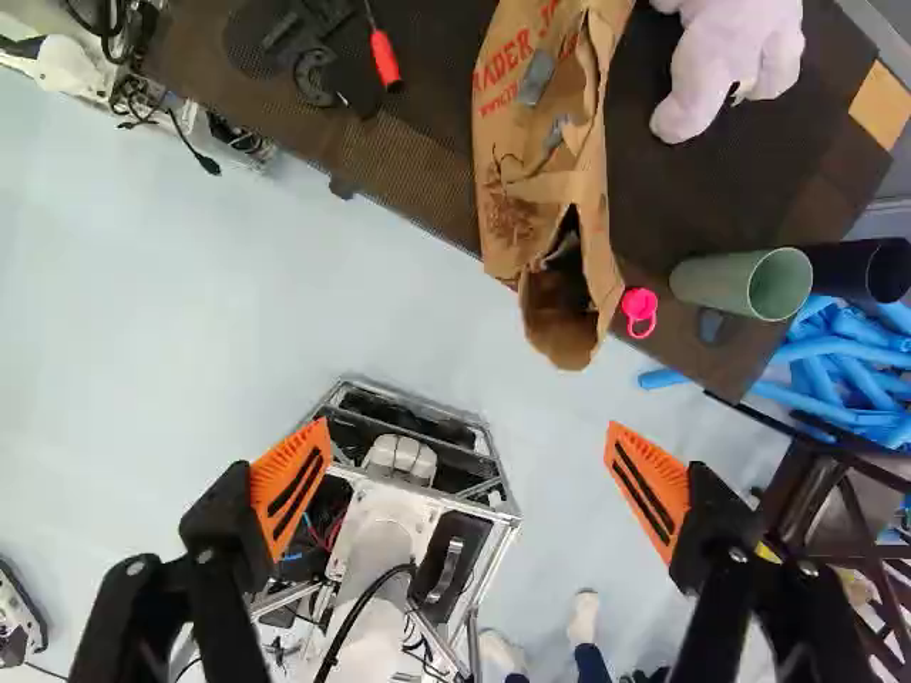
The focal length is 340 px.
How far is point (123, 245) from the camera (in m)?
1.050
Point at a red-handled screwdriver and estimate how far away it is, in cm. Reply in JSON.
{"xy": [385, 57], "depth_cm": 45.0}
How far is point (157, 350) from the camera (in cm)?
114.0
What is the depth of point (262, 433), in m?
1.252
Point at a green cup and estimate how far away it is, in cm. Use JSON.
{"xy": [766, 283], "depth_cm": 46.6}
